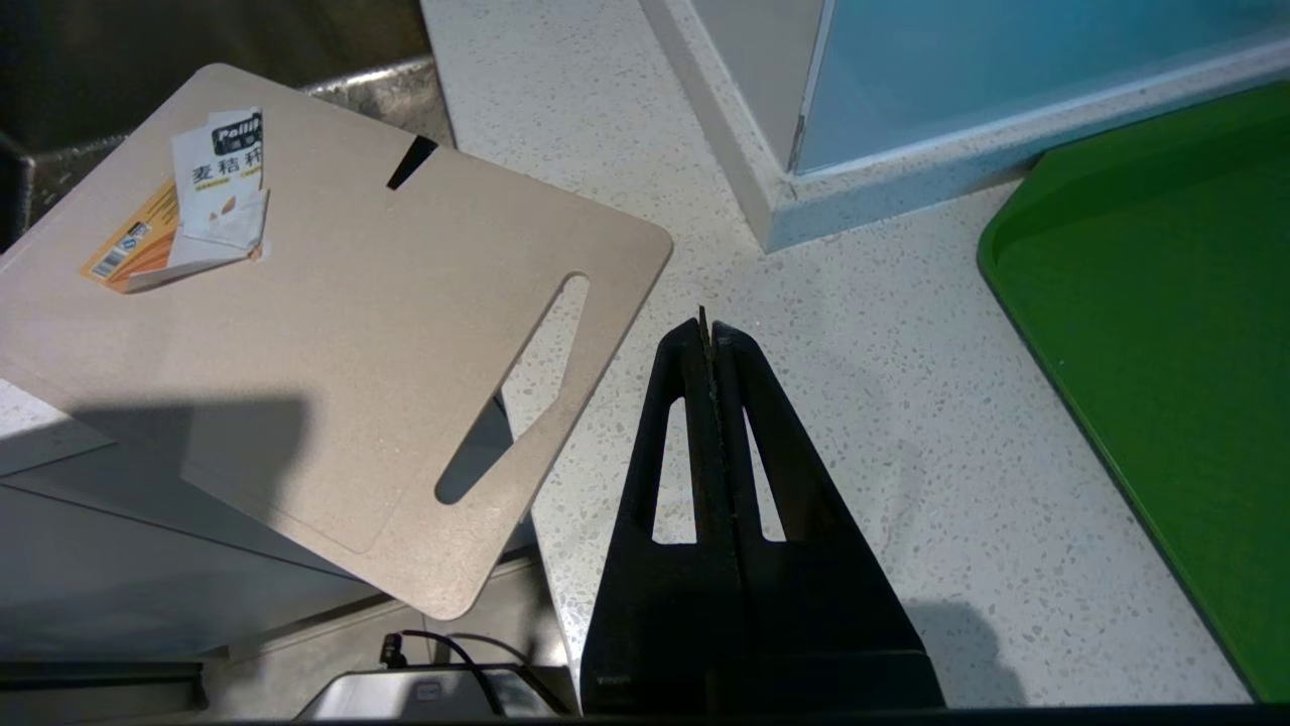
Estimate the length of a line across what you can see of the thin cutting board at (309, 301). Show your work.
Actual size ≈ 24.8 cm
Edge pixels: (205, 489), (404, 132)
Size in the image = √((404 − 205)² + (489 − 132)²) = 409 px
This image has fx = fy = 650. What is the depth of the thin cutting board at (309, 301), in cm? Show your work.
Depth = focal length × actual size / size in the image = 650 × 24.8 / 409 = 39.4 cm
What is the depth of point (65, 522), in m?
0.47
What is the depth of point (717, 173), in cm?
40.8
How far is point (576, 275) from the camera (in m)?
0.38
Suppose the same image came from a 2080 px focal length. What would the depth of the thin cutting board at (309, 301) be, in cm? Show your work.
Depth = focal length × actual size / size in the image = 2080 × 24.8 / 409 = 126.1 cm
